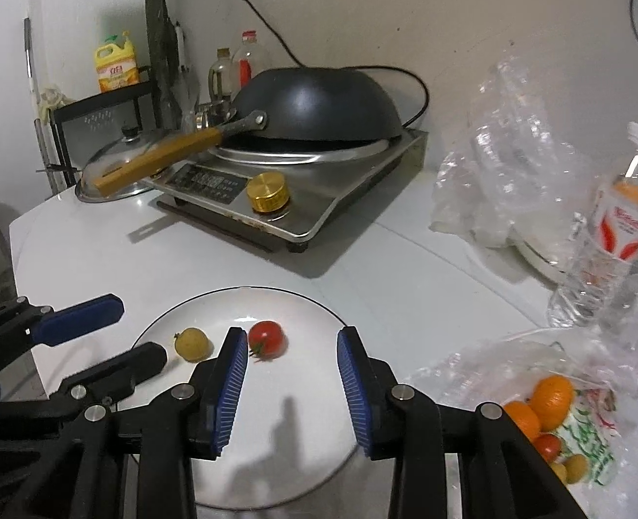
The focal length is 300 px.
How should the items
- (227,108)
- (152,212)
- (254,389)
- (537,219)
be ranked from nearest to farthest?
1. (254,389)
2. (537,219)
3. (152,212)
4. (227,108)

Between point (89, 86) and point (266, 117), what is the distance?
883mm

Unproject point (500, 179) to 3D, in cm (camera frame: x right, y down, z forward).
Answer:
(18.8, -8.0, 26.1)

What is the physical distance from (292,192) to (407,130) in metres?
0.368

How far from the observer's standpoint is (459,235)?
38.2 cm

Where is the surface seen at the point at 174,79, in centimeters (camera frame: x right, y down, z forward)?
(-47.3, -60.8, 79.6)

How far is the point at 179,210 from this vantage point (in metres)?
0.415

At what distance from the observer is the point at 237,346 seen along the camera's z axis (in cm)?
10.4

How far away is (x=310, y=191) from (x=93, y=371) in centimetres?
24.9

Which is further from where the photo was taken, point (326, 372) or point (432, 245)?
point (432, 245)

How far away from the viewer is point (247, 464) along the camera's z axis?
0.155 meters

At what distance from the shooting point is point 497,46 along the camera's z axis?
371 millimetres

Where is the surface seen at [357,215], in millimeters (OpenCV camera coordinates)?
(54, -61, 417)

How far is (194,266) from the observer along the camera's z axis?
0.321 metres

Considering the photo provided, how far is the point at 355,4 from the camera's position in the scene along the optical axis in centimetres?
46.3

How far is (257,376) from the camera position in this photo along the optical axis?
21.0 cm

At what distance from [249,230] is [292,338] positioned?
172 mm

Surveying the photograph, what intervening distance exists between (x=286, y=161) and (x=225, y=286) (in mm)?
162

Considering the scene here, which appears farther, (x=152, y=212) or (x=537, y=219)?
(x=152, y=212)

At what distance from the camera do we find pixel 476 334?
253 millimetres

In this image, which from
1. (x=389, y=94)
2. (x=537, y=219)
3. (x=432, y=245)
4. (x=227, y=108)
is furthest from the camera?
(x=227, y=108)

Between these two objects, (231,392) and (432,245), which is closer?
(231,392)

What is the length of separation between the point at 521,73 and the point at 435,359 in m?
0.283
